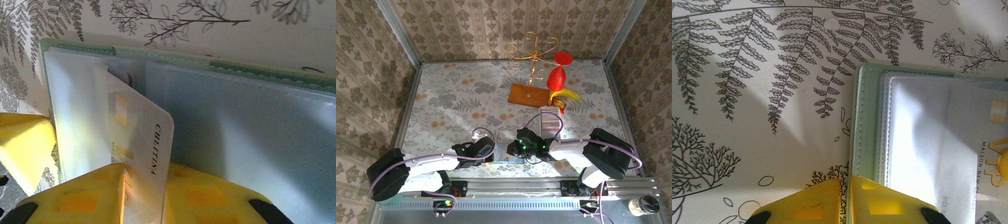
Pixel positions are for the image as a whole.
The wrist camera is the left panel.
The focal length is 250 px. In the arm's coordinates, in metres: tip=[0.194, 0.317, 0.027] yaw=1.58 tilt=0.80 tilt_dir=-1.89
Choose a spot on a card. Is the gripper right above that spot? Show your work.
Card: pixel (140, 138)
Spot straight below the gripper: (141, 174)
Error right in the image ≈ 0.003 m
Error up in the image ≈ 0.017 m
Image right, in the arm's axes = (cos(yaw), sin(yaw)) = (cos(1.58), sin(1.58)) = (-0.009, 1.000)
Image up, in the arm's axes = (-sin(yaw), cos(yaw)) = (-1.000, -0.009)
Move = error right × image right + error up × image up = 0.003 × (-0.009, 1.000) + 0.017 × (-1.000, -0.009) = (-0.017, 0.003) m
Target = tip + move = (0.194, 0.317) + (-0.017, 0.003) = (0.177, 0.320) m
Length of the move = √((-0.017)² + 0.003²) = 0.017 m
Lined up (within 0.02 m)? 0.017 < 0.02, so yes
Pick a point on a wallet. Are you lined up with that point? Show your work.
Wallet: pixel (237, 144)
Spot straight below the gripper: (141, 174)
Error right in the image ≈ 0.030 m
Error up in the image ≈ 0.018 m
Image right, in the arm's axes = (cos(yaw), sin(yaw)) = (cos(1.58), sin(1.58)) = (-0.009, 1.000)
Image up, in the arm's axes = (-sin(yaw), cos(yaw)) = (-1.000, -0.009)
Move = error right × image right + error up × image up = 0.030 × (-0.009, 1.000) + 0.018 × (-1.000, -0.009) = (-0.018, 0.030) m
Target = tip + move = (0.194, 0.317) + (-0.018, 0.030) = (0.176, 0.347) m
Length of the move = √((-0.018)² + 0.030²) = 0.035 m
Lined up (within 0.02 m)? 0.035 ≥ 0.02, so no
